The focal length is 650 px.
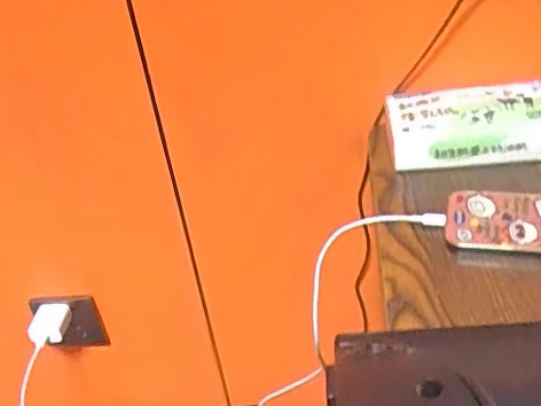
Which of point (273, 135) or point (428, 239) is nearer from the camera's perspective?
point (428, 239)

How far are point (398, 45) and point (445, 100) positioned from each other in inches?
2.68

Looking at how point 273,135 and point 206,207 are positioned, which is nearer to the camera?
point 273,135

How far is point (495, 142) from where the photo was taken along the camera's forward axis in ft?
1.733

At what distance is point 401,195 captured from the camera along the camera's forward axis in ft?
1.799

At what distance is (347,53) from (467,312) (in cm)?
21.9

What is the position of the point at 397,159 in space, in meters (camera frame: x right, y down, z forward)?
(0.107, -0.036, 0.543)

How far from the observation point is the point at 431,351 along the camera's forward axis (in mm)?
363

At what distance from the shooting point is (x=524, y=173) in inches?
21.41

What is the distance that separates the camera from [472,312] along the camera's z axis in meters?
0.425

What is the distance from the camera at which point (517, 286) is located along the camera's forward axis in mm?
440

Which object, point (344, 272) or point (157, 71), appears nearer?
point (157, 71)

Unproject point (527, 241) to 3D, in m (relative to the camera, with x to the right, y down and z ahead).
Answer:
(0.184, 0.027, 0.459)

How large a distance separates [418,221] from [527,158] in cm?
11.9

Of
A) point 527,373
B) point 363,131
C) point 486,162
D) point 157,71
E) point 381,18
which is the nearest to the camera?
point 527,373

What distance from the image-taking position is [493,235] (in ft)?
1.532

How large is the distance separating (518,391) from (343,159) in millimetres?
349

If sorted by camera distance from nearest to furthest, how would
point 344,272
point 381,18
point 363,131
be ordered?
1. point 381,18
2. point 363,131
3. point 344,272

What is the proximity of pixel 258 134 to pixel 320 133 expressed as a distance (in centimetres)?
6.3

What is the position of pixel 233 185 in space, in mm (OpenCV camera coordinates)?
(-37, -18, 648)

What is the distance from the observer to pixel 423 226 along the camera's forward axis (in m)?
0.493

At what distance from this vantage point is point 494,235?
1.533 feet

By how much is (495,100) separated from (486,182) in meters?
0.070
